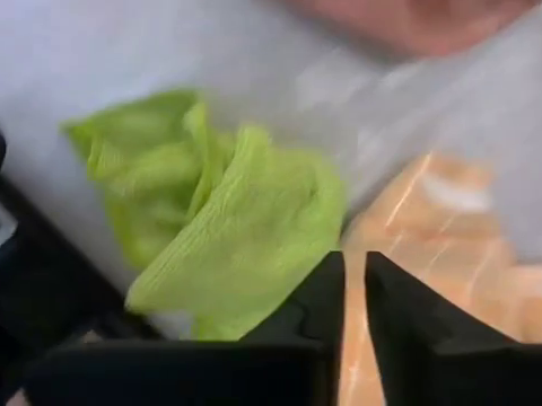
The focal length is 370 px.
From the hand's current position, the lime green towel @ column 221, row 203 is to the left.
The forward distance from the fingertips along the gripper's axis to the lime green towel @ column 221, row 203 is 0.066m.
